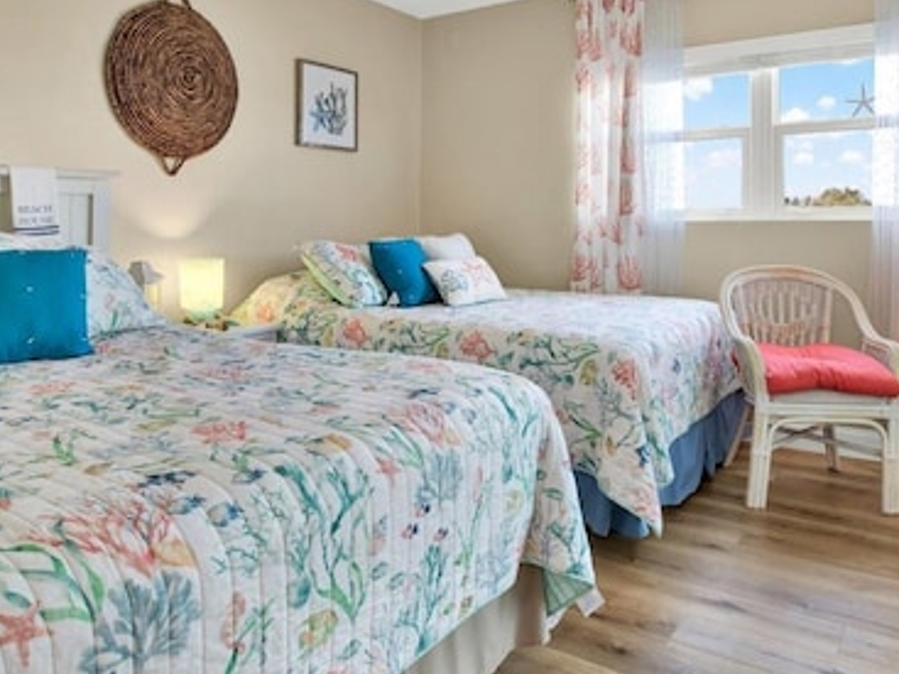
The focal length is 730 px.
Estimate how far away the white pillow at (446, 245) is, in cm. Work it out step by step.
Endpoints: (422, 249), (473, 246)
Physical size ≈ 26.5 cm
Apparent size = √((473 − 422)² + (249 − 246)²) = 51 px
Depth = focal length × physical size / apparent size = 730 × 26.5 / 51 = 379.3 cm
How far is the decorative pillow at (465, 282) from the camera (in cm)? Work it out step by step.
Endpoints: (424, 265), (506, 298)
Physical size ≈ 42.3 cm
Apparent size = √((506 − 424)² + (298 − 265)²) = 88 px
Depth = focal length × physical size / apparent size = 730 × 42.3 / 88 = 350.9 cm
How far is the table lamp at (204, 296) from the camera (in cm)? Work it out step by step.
Endpoints: (201, 257), (201, 325)
Physical size ≈ 29.5 cm
Apparent size = 325 − 257 = 68 px
Depth = focal length × physical size / apparent size = 730 × 29.5 / 68 = 316.7 cm
